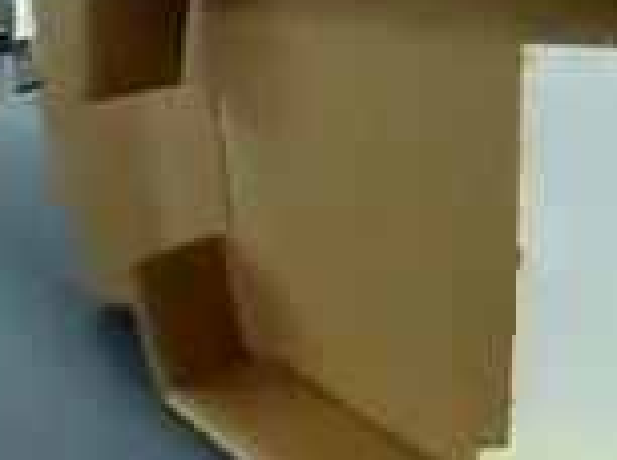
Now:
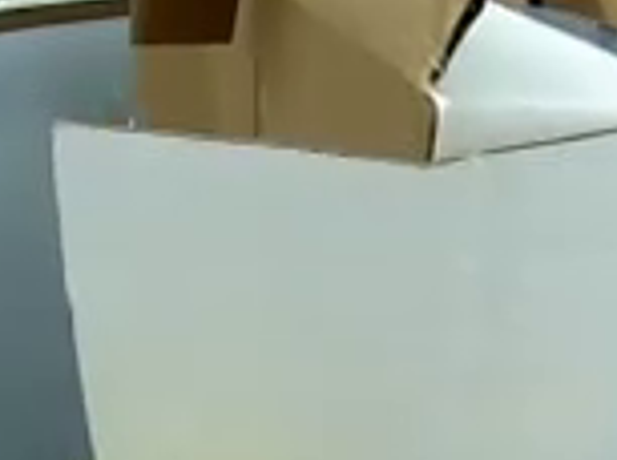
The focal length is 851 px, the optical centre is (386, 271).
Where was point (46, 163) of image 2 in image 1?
out of view
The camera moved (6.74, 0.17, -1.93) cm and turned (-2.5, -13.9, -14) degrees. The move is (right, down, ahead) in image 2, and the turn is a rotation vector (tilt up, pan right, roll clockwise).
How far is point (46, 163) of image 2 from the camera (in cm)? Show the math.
Match in image 1: out of view, so can't triangulate
Depth ~ 41.8 cm
